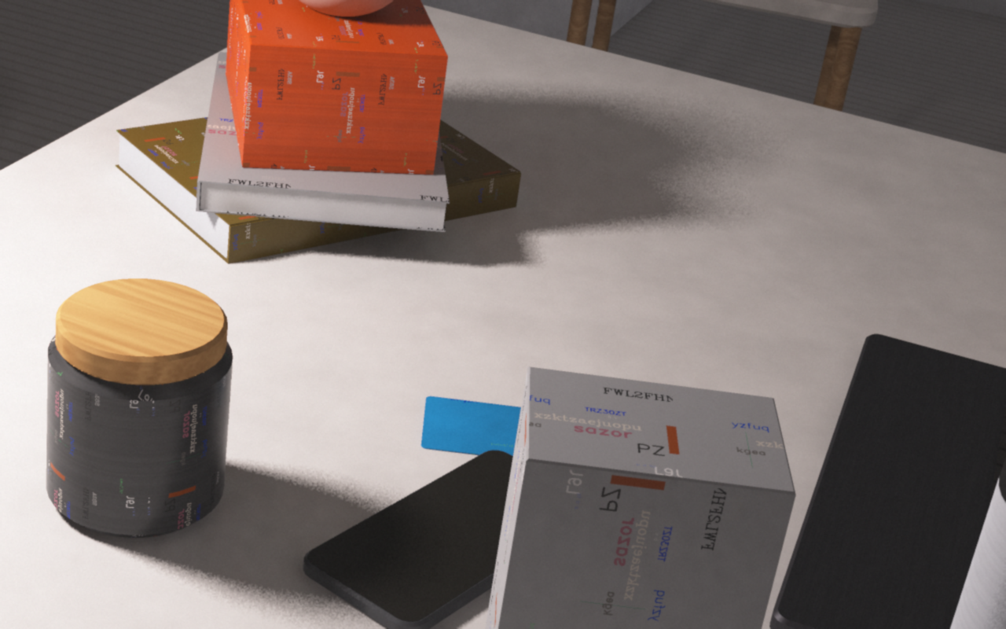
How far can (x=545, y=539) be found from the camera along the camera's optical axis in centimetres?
61.9

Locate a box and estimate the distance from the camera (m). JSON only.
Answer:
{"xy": [335, 87], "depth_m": 1.076}

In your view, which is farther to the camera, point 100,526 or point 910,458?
point 910,458

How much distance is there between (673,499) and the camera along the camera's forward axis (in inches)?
24.00

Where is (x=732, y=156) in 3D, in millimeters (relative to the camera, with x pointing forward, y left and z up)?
(1348, -179, 123)

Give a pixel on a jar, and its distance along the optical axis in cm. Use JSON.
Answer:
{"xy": [137, 407], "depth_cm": 77.8}

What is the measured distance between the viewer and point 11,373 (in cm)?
93.2

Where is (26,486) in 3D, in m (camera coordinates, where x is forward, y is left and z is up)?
(0.844, 0.233, -0.084)

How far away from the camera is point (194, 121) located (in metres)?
1.199

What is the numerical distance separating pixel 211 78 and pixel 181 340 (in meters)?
0.597

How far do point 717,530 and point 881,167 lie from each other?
2.666ft

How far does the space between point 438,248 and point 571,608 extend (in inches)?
20.90

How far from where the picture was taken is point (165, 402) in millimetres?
781

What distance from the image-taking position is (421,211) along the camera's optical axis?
1091 millimetres

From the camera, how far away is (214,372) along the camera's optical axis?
0.801 m

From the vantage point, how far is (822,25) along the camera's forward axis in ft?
12.616

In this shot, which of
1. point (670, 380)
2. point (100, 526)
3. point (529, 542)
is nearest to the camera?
point (529, 542)

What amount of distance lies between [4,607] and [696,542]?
32.7 cm

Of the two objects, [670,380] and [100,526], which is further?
[670,380]
